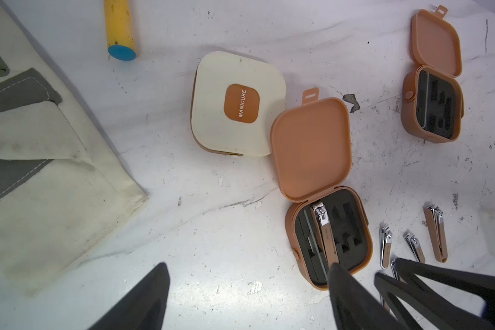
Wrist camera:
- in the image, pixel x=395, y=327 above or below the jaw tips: below
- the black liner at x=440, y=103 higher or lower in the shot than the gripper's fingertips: higher
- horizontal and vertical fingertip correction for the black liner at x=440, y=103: 12.7 inches right, 1.2 inches up
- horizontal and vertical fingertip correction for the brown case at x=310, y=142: 2.9 inches right, 0.2 inches up
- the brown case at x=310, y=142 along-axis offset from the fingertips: 6.4 inches
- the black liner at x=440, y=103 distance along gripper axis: 10.7 inches
